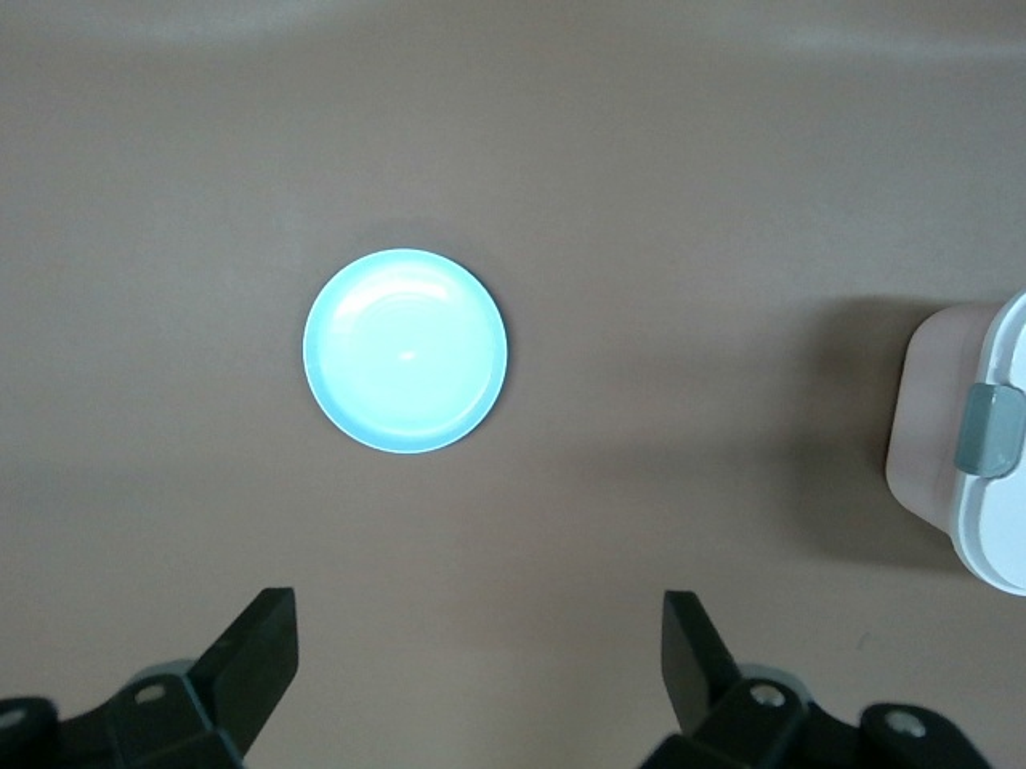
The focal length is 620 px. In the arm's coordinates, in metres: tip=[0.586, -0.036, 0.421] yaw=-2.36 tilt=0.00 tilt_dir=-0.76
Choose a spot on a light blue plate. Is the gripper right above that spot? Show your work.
Light blue plate: pixel (404, 337)
Spot straight below the gripper: (508, 419)
Error right in the picture: about -0.094 m
Error up in the picture: about 0.080 m
Picture right, in the arm's axes = (cos(yaw), sin(yaw)) = (cos(-2.36), sin(-2.36)) = (-0.710, -0.704)
Picture up, in the arm's axes = (-sin(yaw), cos(yaw)) = (0.704, -0.710)
Move = error right * picture right + error up * picture up = -0.094 * (-0.710, -0.704) + 0.080 * (0.704, -0.710) = (0.123, 0.009) m
New position = tip + move = (0.586, -0.036) + (0.123, 0.009) = (0.709, -0.027) m
Length of the move = sqrt(0.123^2 + 0.009^2) = 0.123 m
Lined up (within 0.02 m)? 0.123 >= 0.02, so no
